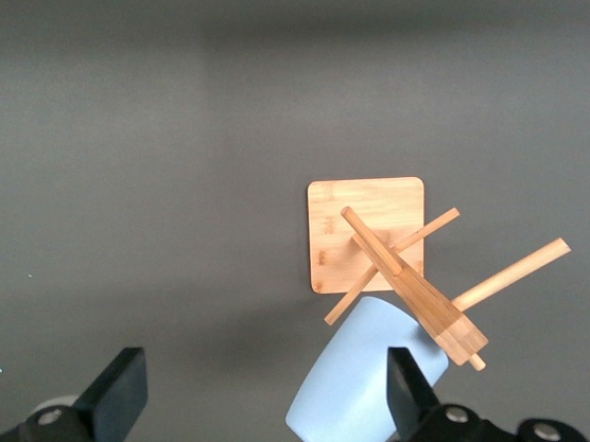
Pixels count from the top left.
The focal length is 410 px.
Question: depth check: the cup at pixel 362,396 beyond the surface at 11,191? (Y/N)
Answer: N.

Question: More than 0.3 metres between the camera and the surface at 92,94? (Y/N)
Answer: Y.

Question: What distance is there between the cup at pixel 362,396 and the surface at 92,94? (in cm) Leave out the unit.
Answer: 52.2

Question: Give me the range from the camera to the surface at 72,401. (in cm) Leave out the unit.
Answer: 61.6

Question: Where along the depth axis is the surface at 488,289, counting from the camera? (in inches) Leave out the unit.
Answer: 10.8

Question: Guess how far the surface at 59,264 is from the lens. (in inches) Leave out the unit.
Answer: 23.1

